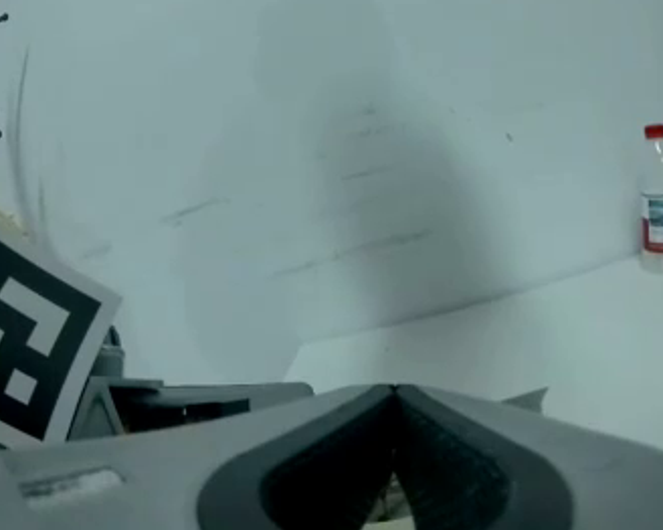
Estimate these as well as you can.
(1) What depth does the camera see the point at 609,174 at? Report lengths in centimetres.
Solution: 36.2 cm
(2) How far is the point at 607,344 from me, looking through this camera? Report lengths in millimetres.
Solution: 264 mm
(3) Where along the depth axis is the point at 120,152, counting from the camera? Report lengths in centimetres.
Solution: 55.2 cm
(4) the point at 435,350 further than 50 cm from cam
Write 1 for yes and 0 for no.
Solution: 0
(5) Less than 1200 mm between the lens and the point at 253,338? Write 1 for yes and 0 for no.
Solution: 1
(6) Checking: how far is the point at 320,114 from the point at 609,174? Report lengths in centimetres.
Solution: 49.7 cm
